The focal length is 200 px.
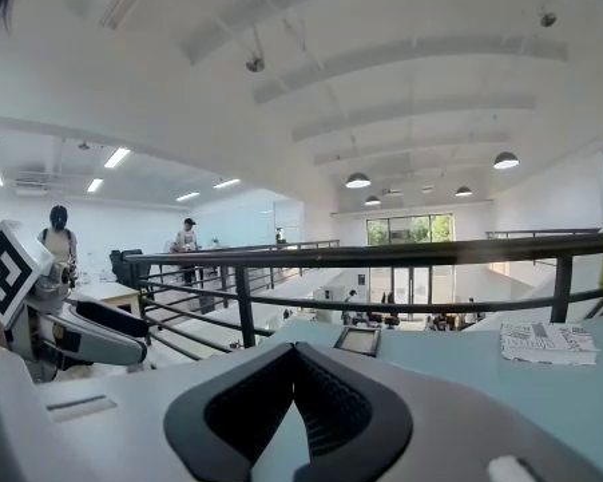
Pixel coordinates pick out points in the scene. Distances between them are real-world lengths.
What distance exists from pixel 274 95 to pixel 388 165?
12.185 ft

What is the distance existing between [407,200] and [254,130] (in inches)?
180.85

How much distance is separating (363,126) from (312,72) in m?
1.720

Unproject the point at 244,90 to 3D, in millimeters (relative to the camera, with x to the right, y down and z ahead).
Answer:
(-965, -2556, 2905)

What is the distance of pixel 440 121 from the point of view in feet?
11.032

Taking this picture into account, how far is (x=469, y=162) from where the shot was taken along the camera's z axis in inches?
171.15

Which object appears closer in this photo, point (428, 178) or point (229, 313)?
point (229, 313)

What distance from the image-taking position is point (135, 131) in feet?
6.142

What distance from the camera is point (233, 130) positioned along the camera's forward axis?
3.174 meters

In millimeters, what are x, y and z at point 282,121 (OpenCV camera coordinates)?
(-388, -2522, 3896)

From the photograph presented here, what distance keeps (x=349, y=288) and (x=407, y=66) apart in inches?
256.41

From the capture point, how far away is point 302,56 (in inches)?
91.45

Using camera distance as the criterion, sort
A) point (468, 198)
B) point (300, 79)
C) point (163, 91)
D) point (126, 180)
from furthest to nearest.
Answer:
point (468, 198), point (126, 180), point (300, 79), point (163, 91)

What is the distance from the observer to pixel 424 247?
0.611 m

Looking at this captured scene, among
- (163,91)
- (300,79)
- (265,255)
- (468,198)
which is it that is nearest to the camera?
(265,255)

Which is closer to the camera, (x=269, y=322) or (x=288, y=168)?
(x=269, y=322)

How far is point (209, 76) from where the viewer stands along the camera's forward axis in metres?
2.343

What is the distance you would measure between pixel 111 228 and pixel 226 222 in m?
3.216

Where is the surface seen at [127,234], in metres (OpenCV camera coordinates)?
(-4.738, -0.174, 4.502)

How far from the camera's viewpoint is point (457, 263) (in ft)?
1.852

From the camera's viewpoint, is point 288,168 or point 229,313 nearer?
point 229,313

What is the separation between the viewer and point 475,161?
4287mm

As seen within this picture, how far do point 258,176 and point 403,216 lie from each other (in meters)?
4.476
